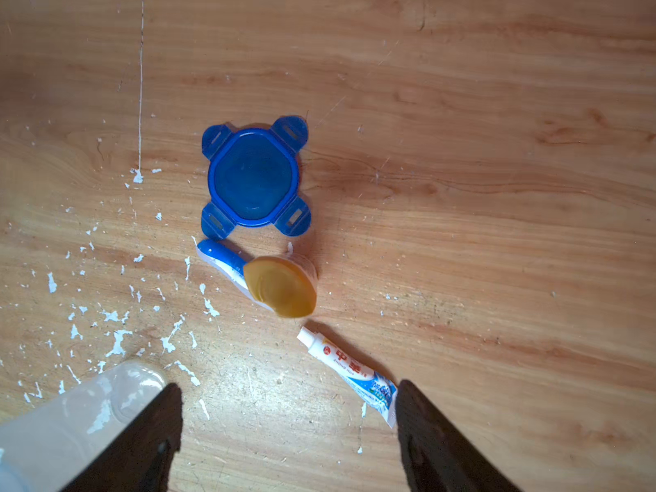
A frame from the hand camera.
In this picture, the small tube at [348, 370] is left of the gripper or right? Easy: right.
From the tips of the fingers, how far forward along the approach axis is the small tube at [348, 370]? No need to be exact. The small tube at [348, 370] is 10 centimetres ahead.
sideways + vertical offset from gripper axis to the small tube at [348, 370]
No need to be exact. The gripper should go 5 centimetres to the right and 10 centimetres down.
